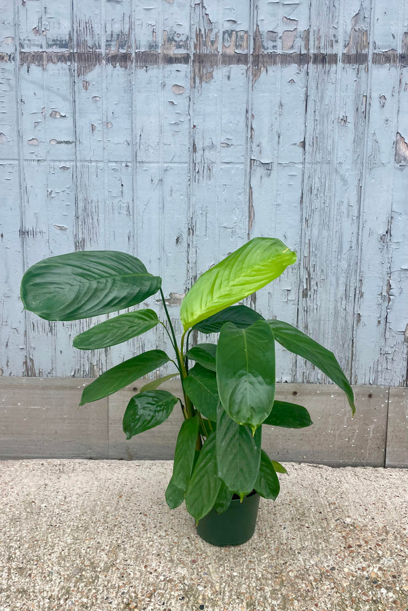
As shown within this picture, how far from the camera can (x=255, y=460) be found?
3.31 ft

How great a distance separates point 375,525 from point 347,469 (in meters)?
0.33

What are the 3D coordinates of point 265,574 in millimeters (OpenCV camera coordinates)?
(155, 678, 1216)

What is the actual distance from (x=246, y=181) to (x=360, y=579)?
121 cm

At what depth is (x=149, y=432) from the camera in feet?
5.82

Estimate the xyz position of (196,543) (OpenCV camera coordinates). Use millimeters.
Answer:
(-20, 657, 1329)

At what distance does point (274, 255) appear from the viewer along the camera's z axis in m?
0.97

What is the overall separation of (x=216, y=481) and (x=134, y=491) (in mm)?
551

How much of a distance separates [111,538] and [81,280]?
766mm

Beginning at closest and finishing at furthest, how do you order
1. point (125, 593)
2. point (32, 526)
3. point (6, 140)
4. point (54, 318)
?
point (54, 318) → point (125, 593) → point (32, 526) → point (6, 140)

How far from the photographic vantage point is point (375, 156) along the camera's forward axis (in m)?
1.62

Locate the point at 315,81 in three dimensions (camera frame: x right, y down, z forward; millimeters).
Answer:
(366, -738, 1589)

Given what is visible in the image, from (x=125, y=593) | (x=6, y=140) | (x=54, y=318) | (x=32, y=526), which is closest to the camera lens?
(x=54, y=318)

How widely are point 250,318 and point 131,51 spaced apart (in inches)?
40.1

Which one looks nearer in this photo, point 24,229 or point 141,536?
point 141,536

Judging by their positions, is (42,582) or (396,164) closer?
(42,582)

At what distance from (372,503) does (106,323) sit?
1032 millimetres

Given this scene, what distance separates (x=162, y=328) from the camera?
1704mm

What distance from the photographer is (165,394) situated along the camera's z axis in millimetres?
1286

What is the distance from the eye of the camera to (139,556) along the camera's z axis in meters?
1.27

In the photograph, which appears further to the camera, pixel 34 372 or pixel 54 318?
pixel 34 372

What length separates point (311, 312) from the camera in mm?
1700

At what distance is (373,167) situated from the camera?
162cm
